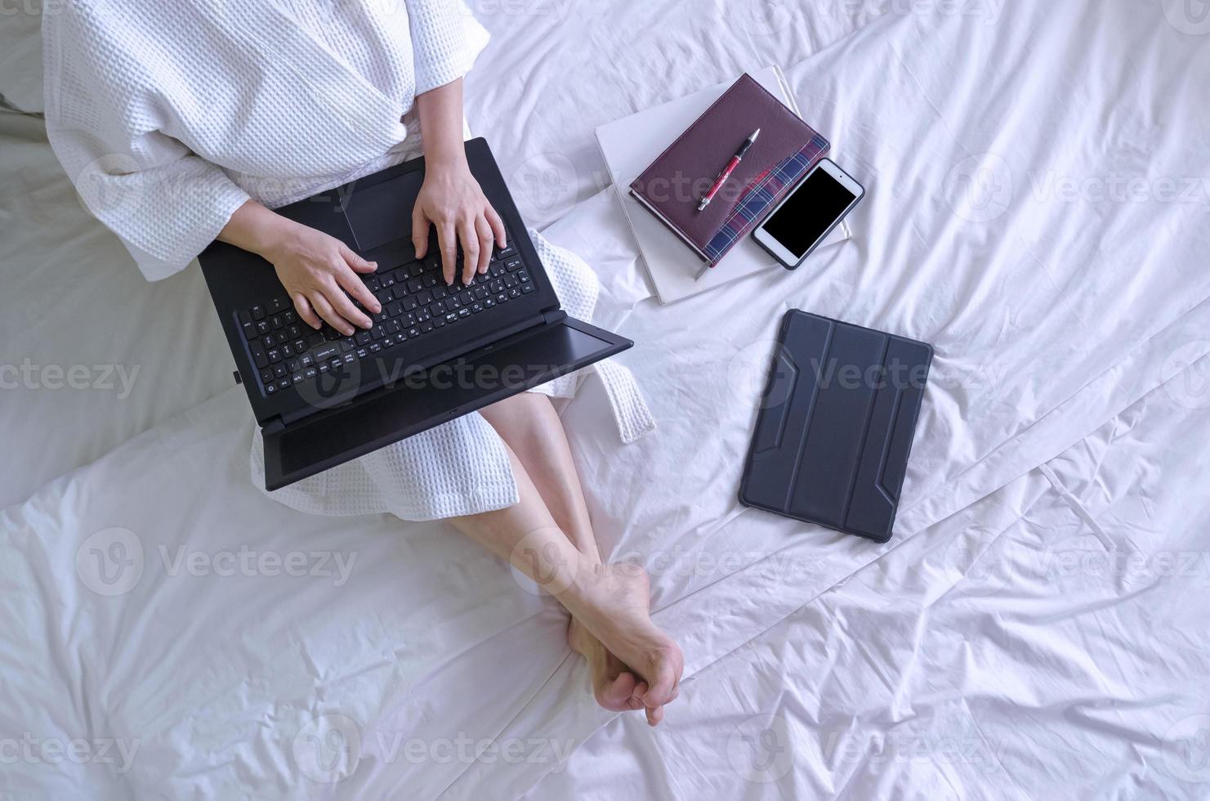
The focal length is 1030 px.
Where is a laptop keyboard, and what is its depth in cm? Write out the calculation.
Position in the image: (391, 327)
Opposite edges: (253, 355), (529, 269)
Apparent size = √((529 − 253)² + (355 − 269)²) = 289 px
Physical size ≈ 32.1 cm
Depth = focal length × physical size ÷ apparent size = 1030 × 32.1 ÷ 289 = 114.4 cm
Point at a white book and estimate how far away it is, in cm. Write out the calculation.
Position in the image: (645, 226)
Opposite edges: (662, 105), (706, 289)
Apparent size = √((706 − 662)² + (289 − 105)²) = 189 px
Physical size ≈ 25.4 cm
Depth = focal length × physical size ÷ apparent size = 1030 × 25.4 ÷ 189 = 138.4 cm
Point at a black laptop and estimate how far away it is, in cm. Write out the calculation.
Position in the image: (403, 339)
Opposite edges: (236, 364), (552, 288)
Apparent size = √((552 − 236)² + (364 − 288)²) = 325 px
Physical size ≈ 35.7 cm
Depth = focal length × physical size ÷ apparent size = 1030 × 35.7 ÷ 325 = 113.1 cm
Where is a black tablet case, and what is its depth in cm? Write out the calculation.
Position in the image: (837, 425)
Opposite edges: (814, 521), (858, 325)
Apparent size = √((858 − 814)² + (521 − 325)²) = 201 px
Physical size ≈ 25.6 cm
Depth = focal length × physical size ÷ apparent size = 1030 × 25.6 ÷ 201 = 131.2 cm
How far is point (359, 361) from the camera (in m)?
1.121
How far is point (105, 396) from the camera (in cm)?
132.6
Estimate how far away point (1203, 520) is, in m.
1.262
